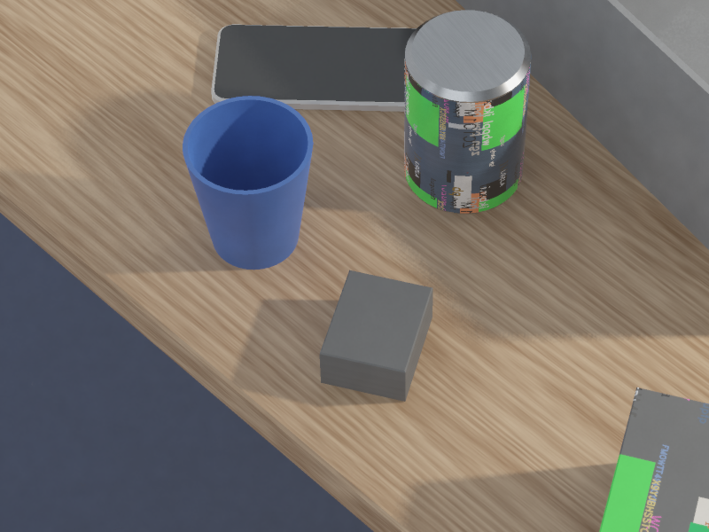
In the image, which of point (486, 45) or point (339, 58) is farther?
point (339, 58)

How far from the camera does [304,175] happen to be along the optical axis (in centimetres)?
121.9

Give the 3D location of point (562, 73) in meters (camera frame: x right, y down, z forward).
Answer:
(0.131, -0.122, 1.331)

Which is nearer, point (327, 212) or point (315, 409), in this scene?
point (315, 409)

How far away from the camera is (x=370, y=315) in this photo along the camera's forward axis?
1213 millimetres

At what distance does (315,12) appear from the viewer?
140.6 centimetres

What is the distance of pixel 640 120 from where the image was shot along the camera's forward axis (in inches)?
50.17

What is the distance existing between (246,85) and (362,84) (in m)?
0.075

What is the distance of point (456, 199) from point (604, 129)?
0.363 feet

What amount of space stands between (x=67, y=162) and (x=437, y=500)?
1.108ft

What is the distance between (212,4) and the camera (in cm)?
141.2

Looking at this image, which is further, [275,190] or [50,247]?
[50,247]

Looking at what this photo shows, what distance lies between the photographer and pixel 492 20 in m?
1.246

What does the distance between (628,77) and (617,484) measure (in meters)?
0.286

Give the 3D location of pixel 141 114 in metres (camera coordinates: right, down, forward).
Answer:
(-0.137, -0.097, 1.352)

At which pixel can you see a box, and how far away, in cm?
[377,335], 120.4 cm

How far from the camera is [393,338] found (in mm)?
1203

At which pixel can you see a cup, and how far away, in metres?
(248, 161), 1.278 metres

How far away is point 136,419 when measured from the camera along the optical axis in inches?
84.33
